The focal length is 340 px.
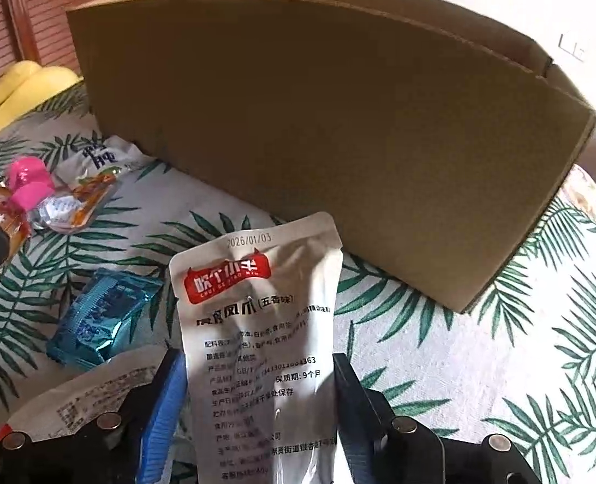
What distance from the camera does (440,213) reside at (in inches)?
5.07

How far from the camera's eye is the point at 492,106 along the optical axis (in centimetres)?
8.9

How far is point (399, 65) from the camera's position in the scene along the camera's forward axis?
0.319 feet

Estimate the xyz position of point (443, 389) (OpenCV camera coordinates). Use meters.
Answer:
(0.069, 0.065, 0.133)

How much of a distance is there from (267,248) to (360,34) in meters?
0.090

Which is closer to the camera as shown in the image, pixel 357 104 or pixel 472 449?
pixel 472 449

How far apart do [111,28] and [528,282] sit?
0.975 feet

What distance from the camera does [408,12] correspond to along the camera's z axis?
0.822ft

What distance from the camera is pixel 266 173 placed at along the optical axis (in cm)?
17.2

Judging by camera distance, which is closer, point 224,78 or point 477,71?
point 477,71

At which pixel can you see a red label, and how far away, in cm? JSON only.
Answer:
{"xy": [228, 277], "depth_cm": 12.9}

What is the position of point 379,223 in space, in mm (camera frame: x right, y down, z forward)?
(38, -9, 152)

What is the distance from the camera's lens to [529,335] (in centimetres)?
15.4

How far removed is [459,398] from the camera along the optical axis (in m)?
0.131

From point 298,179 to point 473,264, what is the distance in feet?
0.298

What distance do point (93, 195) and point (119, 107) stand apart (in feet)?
0.236

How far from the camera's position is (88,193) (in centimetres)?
17.8

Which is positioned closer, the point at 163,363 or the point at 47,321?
the point at 163,363
